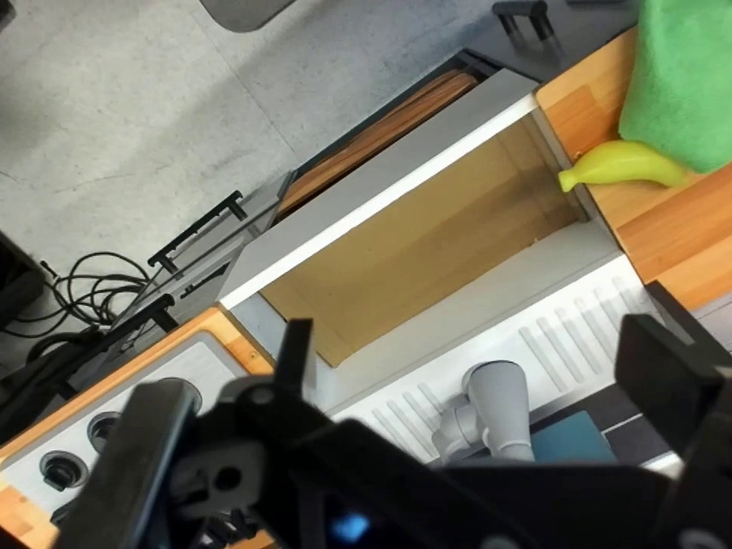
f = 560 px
Tell which is farther away: the spot at (x=581, y=440) or the spot at (x=669, y=117). Reply in plain English.
My answer is the spot at (x=581, y=440).

Tell which is farther away: the spot at (x=170, y=119) or the spot at (x=468, y=216). Reply in plain English.
My answer is the spot at (x=170, y=119).

Tell which is farther away: the spot at (x=462, y=432) or the spot at (x=45, y=439). Reply in plain English.
My answer is the spot at (x=45, y=439).

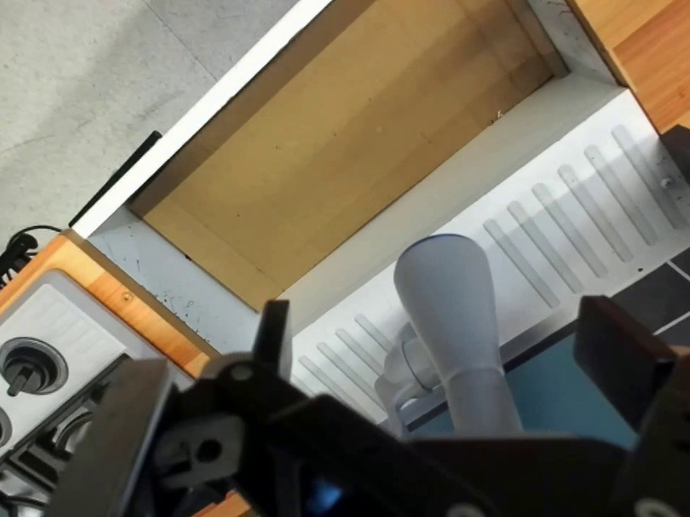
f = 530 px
Tell which is farther away: the spot at (x=329, y=199) or the spot at (x=479, y=230). Reply in plain English.
My answer is the spot at (x=329, y=199).

Tell which is farther away: the spot at (x=10, y=434) or the spot at (x=573, y=161). Reply in plain English.
My answer is the spot at (x=10, y=434).

Tell which is farther away: the spot at (x=535, y=390) or the spot at (x=162, y=345). Reply in plain English.
My answer is the spot at (x=162, y=345).

